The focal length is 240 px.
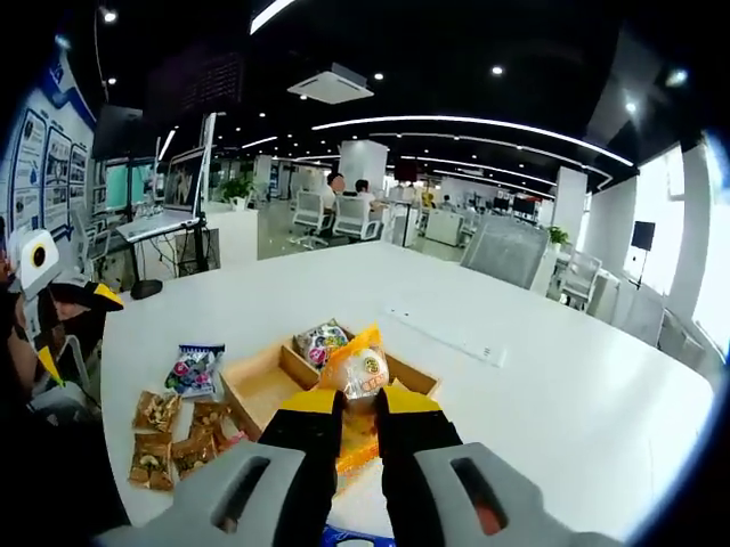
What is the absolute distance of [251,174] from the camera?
16.505ft

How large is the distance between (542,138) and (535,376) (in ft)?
15.803

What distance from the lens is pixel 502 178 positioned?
4765 millimetres

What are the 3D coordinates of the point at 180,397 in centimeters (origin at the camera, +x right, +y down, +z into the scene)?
(-23.0, 15.3, 21.5)

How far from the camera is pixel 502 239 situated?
112.8cm

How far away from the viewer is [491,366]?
1.225 feet

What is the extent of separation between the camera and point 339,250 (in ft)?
3.191

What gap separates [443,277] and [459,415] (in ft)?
1.924

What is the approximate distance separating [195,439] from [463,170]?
20.145 ft

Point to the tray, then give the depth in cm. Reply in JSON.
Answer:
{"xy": [257, 388], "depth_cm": 27.5}

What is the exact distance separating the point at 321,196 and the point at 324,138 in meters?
2.770

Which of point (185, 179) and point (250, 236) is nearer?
point (185, 179)

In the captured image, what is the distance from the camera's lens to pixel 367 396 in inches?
3.96

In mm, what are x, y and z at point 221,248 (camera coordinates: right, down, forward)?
(-1192, -252, 1813)

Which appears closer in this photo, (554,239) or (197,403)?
(197,403)

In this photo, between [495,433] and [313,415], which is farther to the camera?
[495,433]

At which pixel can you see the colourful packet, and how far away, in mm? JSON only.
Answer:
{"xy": [319, 342], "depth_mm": 324}

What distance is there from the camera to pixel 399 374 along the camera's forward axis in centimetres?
30.8

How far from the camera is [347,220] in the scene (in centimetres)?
330.0

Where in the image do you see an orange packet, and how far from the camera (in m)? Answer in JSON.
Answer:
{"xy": [358, 370], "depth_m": 0.108}
